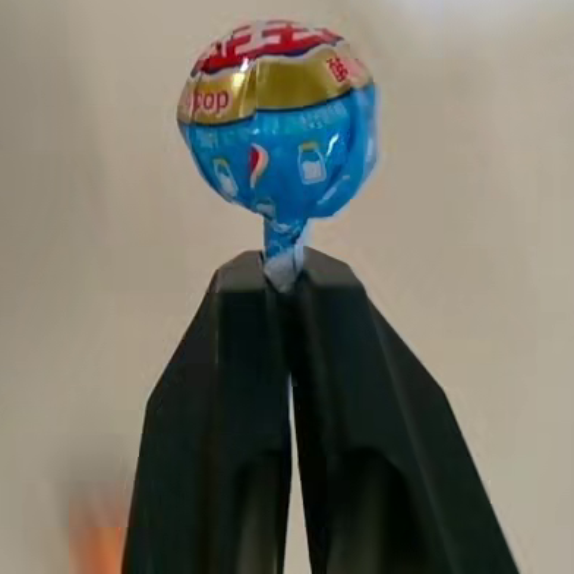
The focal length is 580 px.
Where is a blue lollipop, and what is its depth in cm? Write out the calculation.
Position in the image: (277, 120)
Endpoints: (225, 37), (342, 207)
Size in the image = √((342 - 225)² + (207 - 37)²) = 206 px
Real size ≈ 3.1 cm
Distance = focal length · real size / size in the image = 580 · 3.1 / 206 = 8.7 cm
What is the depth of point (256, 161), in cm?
8.0
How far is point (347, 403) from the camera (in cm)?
6.2
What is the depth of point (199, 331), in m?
0.074
